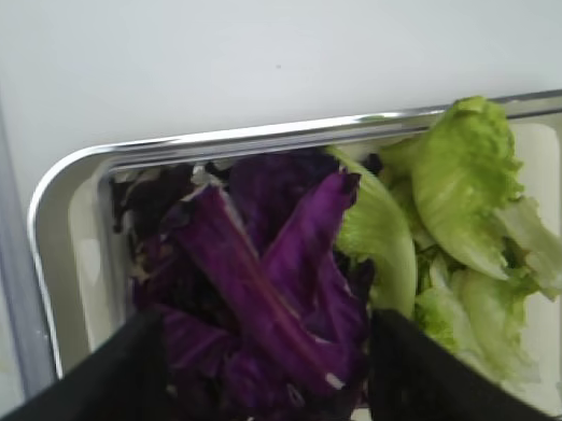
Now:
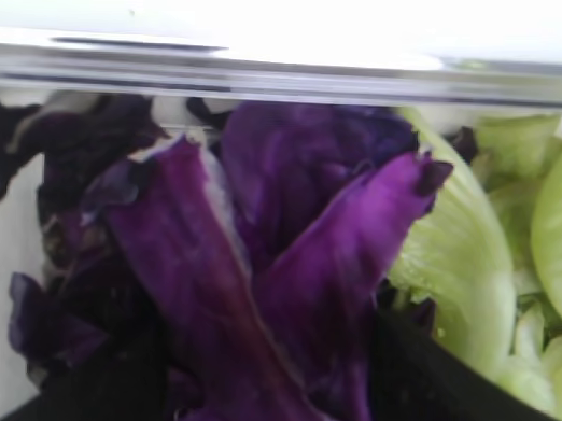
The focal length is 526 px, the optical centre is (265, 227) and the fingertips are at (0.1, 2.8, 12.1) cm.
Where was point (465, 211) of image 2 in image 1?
[377, 200]
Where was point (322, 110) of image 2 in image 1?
[283, 156]
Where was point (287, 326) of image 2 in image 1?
[284, 283]
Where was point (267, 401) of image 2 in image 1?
[279, 330]
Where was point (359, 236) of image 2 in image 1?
[315, 223]
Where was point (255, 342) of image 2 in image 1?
[266, 294]
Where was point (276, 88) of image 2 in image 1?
[255, 148]
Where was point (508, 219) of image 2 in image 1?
[407, 203]
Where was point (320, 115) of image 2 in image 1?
[282, 160]
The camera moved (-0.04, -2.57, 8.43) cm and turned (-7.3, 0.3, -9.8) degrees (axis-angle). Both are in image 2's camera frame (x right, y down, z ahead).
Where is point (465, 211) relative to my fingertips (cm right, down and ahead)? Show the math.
In image 1: (377, 200)
Lens distortion: small
With the camera's turn undone = (377, 200) rotated by (7.3, -0.3, 9.8) degrees = (384, 152)
Disparity in x = 384 - 465 = -81 px
Pixels from centre = 384 - 265 = 119 px
Depth = (focal length × move right - pixels from centre × move ahead) / disparity = (526 × (-0.04) - 119 × 8.43) / (-81) = (-21.04 - 1003.17) / (-81) = -1024.21 / (-81) = 12.6 cm
Right of the camera = (x - centre x) × depth / focal length = (465 - 265) × 12.6 / 526 = 4.8 cm
Down from the camera = (y - centre y) × depth / focal length = (211 - 227) × 12.6 / 526 = -0.4 cm
From the fingertips = (right, down, depth) - fingertips = (4.8, -0.4, 12.6) - (0.1, 2.8, 12.1) = (4.7, -3.2, 0.5) cm
Is that point where the fingertips would close? no
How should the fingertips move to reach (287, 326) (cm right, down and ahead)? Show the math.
In image 1: (284, 283)
Lens distortion: small
With the camera's turn undone = (284, 283) rotated by (7.3, -0.3, 9.8) degrees = (277, 218)
Disparity in y = 218 - 326 = -108 px
Pixels from centre = 218 - 227 = -9 px
Depth = (focal length × move down - pixels from centre × move ahead) / disparity = (526 × (-2.57) - (-9) × 8.43) / (-108) = (-1351.82 - (-75.87)) / (-108) = -1275.95 / (-108) = 11.8 cm
Right of the camera = (x - centre x) × depth / focal length = (287 - 265) × 11.8 / 526 = 0.5 cm
Down from the camera = (y - centre y) × depth / focal length = (326 - 227) × 11.8 / 526 = 2.2 cm
From the fingertips = (right, down, depth) - fingertips = (0.5, 2.2, 11.8) - (0.1, 2.8, 12.1) = (0.4, -0.6, -0.3) cm
Is that point where the fingertips would close? yes
